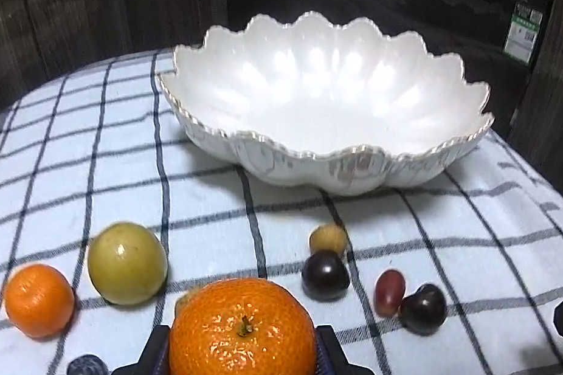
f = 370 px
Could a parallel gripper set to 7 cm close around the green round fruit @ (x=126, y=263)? yep
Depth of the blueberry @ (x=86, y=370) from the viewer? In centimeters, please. ~17.6 cm
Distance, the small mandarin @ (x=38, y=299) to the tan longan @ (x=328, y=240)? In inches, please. ~6.9 in
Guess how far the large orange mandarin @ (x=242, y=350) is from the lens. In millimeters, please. ~94 mm
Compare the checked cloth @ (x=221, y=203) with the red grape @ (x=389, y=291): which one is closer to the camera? the red grape
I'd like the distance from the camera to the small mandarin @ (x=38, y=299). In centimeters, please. ~18.8 cm
